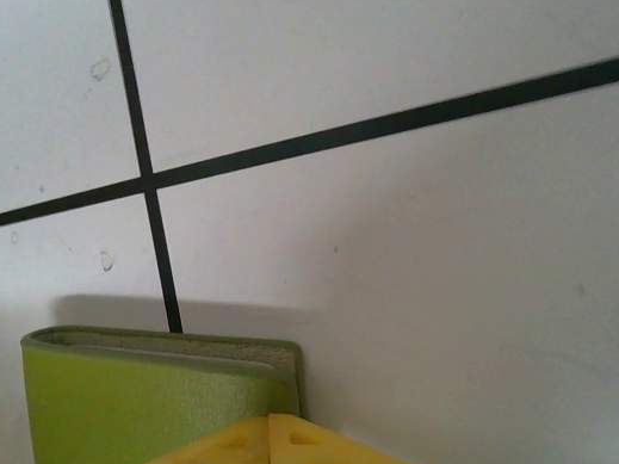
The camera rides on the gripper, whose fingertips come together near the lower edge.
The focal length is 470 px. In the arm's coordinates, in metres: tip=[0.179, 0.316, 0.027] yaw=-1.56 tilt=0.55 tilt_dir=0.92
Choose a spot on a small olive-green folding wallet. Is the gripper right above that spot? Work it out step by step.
Small olive-green folding wallet: pixel (118, 398)
Spot straight below the gripper: (299, 410)
Offset right in the image ≈ -0.038 m
Offset up in the image ≈ 0.003 m
Image right, in the arm's axes = (cos(yaw), sin(yaw)) = (cos(-1.56), sin(-1.56)) = (0.011, -1.000)
Image up, in the arm's axes = (-sin(yaw), cos(yaw)) = (1.000, 0.011)
Move = offset right × image right + offset up × image up = -0.038 × (0.011, -1.000) + 0.003 × (1.000, 0.011) = (0.003, 0.038) m
Target = tip + move = (0.179, 0.316) + (0.003, 0.038) = (0.182, 0.354) m
Distance to move = √(0.003² + 0.038²) = 0.038 m
Lined up (within 0.02 m)? 0.038 ≥ 0.02, so no
